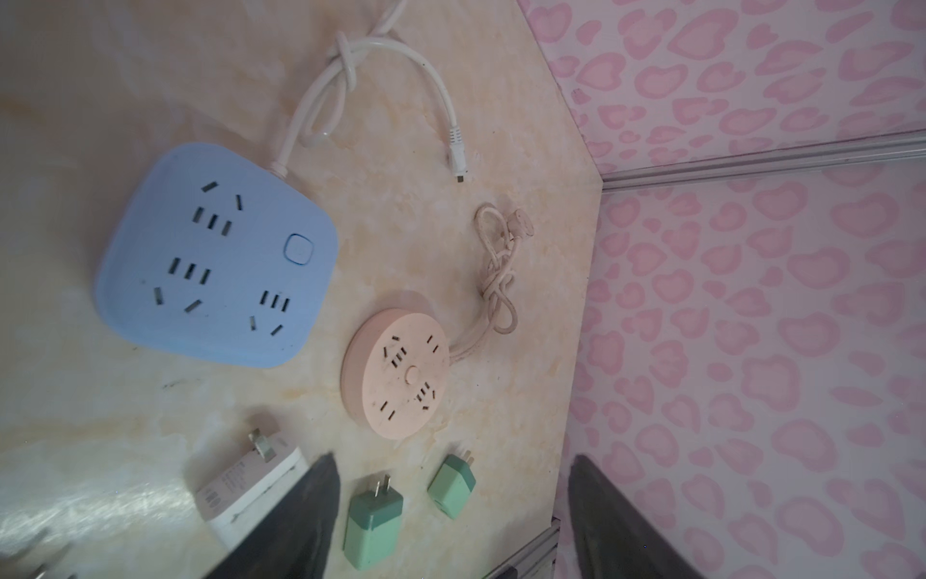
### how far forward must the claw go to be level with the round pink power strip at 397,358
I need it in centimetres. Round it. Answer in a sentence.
The forward offset of the round pink power strip at 397,358 from the gripper's fingertips along the approach axis is 15 cm.

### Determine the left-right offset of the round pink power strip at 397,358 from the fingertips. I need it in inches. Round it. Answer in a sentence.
To line the gripper up with the round pink power strip at 397,358, it needs to move 2 in left.

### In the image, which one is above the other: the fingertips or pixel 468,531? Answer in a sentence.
In the image, the fingertips are above pixel 468,531.

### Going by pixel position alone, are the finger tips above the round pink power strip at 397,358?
No.

